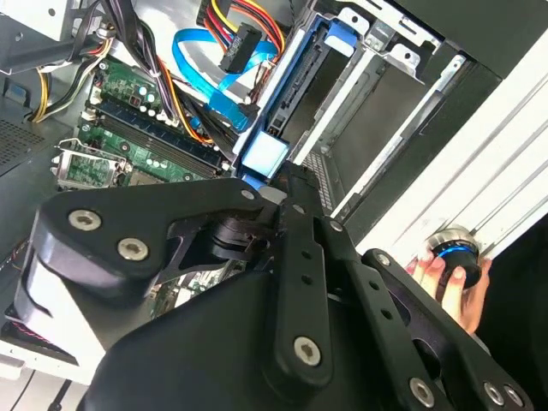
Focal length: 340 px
Find the real distance, not the image one, between the black plug seen at x=241, y=41 and the spot seen at x=453, y=250. Give it in meters. -> 0.380
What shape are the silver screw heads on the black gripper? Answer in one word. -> Round
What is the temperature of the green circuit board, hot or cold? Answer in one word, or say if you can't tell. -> Unknown
Order the spot seen at x=453, y=250 and the black plug seen at x=241, y=41 by distance to the camera: which is closest? -> black plug
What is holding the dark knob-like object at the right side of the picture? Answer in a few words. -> A person's hand
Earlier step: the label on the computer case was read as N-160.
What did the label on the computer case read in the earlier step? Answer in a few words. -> It read N-160
Find the distance between point x=357, y=312 and point x=59, y=26. Give it in meters. -> 0.207
How much farther from the viewer is point x=175, y=105 than point x=494, y=387, in meters? -> 0.212
